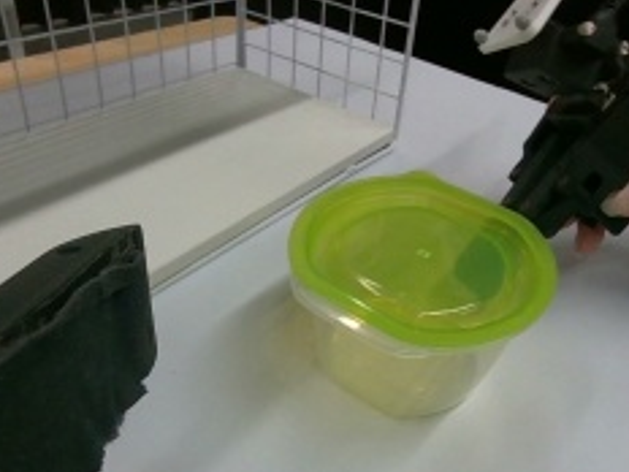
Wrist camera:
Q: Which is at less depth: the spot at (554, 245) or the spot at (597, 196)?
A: the spot at (597, 196)
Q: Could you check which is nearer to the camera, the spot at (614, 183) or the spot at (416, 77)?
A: the spot at (614, 183)
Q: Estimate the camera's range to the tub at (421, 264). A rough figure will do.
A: 229 mm
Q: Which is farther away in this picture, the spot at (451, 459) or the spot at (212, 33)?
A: the spot at (212, 33)
